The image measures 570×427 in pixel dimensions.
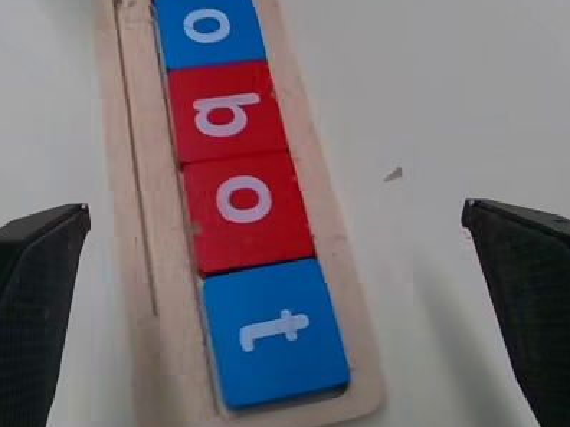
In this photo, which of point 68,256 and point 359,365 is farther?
point 359,365

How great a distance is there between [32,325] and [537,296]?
72 mm

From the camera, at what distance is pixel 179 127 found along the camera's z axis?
16.7cm

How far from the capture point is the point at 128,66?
179 millimetres

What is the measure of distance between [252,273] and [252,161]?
0.03 m

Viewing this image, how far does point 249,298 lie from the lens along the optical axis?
0.495 ft

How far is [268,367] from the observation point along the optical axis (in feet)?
0.48

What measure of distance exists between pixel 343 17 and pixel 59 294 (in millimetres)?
155

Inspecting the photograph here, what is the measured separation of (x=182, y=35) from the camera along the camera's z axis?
177 millimetres

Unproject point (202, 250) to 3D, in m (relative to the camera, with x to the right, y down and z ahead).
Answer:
(-0.023, 0.010, 0.155)

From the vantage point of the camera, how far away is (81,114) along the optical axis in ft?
0.58

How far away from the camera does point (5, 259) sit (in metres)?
0.07

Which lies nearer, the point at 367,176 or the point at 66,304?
the point at 66,304

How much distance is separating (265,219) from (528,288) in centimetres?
8.2

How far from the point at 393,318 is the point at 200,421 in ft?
0.20

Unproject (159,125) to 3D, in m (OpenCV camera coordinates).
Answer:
(-0.039, -0.027, 0.173)

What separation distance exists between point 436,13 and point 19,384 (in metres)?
0.19

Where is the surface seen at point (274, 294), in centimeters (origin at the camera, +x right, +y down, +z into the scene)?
(-0.3, 2.1, 15.2)

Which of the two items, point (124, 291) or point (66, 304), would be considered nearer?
point (66, 304)

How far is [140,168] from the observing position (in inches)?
6.68

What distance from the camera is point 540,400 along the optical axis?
0.291 ft
